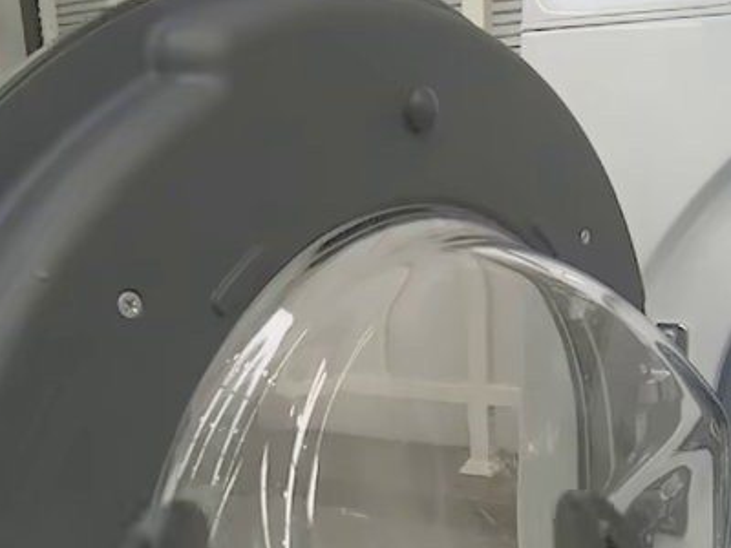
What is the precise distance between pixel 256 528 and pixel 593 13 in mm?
423

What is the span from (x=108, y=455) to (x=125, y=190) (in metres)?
0.075

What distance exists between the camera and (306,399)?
0.896 feet

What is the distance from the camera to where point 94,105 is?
0.275 meters

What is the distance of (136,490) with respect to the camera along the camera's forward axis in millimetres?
260

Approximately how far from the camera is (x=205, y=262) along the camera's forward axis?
28.2 centimetres

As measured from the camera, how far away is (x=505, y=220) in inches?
15.76

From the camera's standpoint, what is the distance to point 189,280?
0.909 ft

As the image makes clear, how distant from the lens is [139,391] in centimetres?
26.3

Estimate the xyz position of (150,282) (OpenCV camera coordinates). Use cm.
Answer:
(-6.2, 0.4, 26.7)

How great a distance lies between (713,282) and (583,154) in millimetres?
163

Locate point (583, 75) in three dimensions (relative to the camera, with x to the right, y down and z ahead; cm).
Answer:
(13.6, -12.0, 57.1)

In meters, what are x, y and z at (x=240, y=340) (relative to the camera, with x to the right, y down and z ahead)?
(-0.038, 0.022, 0.279)

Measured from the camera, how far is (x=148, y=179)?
269 millimetres

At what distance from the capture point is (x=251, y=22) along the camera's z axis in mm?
302

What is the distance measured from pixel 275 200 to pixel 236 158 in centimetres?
1.9
